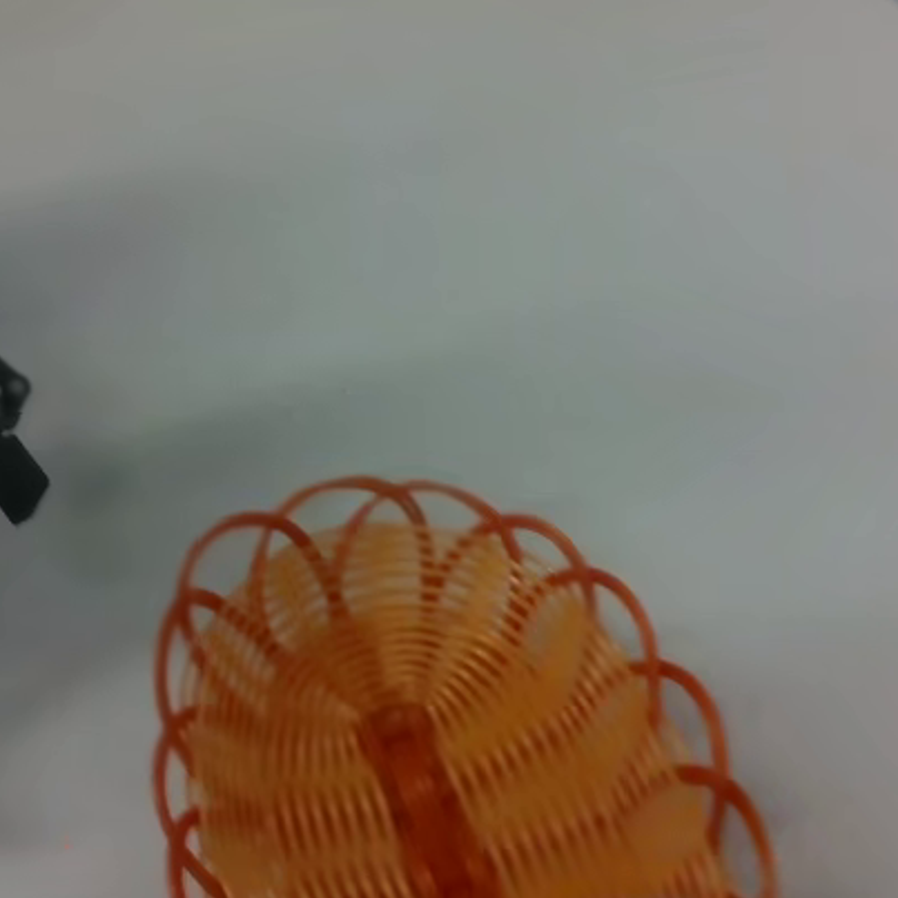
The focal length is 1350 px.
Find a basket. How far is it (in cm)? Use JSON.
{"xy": [426, 758], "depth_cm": 34.5}
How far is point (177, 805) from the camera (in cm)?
34.8
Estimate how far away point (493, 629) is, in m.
0.36
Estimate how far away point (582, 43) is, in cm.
56.6
